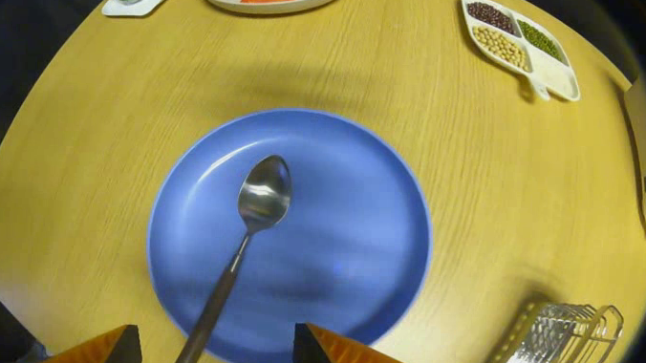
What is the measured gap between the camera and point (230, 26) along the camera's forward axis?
31.6 centimetres

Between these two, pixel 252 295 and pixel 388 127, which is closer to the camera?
pixel 252 295

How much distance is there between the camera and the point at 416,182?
21.4 centimetres

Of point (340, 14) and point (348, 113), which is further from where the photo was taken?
point (340, 14)

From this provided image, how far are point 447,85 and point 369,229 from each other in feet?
0.578

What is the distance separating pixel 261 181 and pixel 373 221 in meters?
0.090

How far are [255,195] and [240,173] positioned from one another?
26 mm

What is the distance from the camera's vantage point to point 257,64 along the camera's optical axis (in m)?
0.290

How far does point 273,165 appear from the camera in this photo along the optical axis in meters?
0.239

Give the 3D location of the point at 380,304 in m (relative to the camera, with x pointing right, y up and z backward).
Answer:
(0.046, -0.094, -0.201)

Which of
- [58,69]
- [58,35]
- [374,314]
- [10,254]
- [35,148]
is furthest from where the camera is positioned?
[58,35]

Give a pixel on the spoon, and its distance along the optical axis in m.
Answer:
(232, 262), 0.210 m

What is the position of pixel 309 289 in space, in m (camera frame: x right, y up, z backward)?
(-0.006, -0.087, -0.211)

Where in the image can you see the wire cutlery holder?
(556, 348)

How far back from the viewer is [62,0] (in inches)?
19.75

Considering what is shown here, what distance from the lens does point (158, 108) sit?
0.279 meters

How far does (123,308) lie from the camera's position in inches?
8.25

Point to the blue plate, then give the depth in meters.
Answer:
(355,239), 0.223 meters

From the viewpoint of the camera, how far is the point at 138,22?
339 millimetres

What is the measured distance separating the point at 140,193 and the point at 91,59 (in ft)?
0.896
